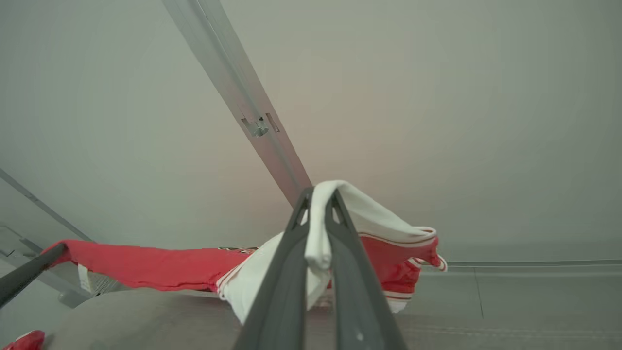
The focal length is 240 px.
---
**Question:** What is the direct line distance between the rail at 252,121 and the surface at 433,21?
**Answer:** Approx. 27.7 centimeters.

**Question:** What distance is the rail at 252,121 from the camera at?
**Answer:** Approx. 39.1 centimeters.

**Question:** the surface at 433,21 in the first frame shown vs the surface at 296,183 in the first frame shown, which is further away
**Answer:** The surface at 296,183 in the first frame shown.

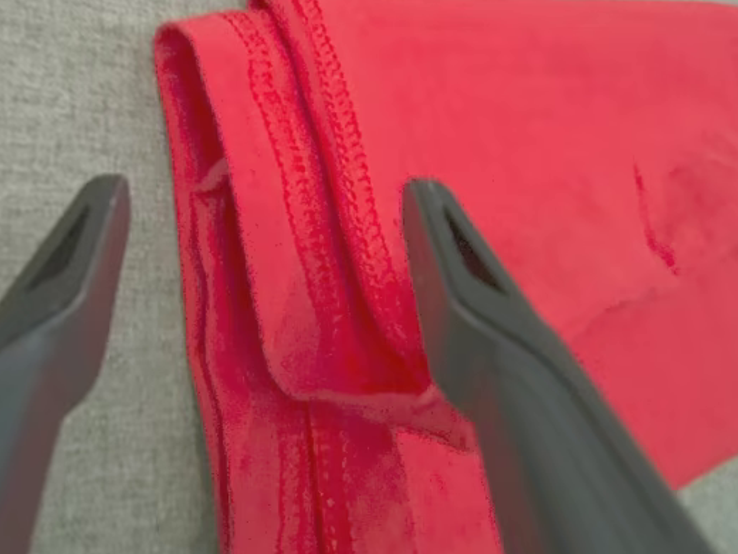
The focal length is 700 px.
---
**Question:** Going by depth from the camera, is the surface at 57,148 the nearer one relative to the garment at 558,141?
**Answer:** Yes.

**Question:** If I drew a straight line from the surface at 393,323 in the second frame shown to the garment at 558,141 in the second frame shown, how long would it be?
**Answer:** Approx. 9.9 centimeters.

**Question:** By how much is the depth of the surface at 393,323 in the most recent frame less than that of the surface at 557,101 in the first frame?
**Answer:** 12.4 centimeters.

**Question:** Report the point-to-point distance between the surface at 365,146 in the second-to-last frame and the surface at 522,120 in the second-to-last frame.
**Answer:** Approx. 19.5 centimeters.

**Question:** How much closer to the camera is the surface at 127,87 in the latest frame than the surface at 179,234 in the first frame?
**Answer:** 57.2 centimeters.

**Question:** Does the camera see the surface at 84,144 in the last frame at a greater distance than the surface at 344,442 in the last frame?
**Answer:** No.

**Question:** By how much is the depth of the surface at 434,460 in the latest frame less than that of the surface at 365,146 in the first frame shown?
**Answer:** 19.5 centimeters.

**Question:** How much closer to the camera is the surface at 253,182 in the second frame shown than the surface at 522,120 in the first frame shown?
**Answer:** 15.5 centimeters.

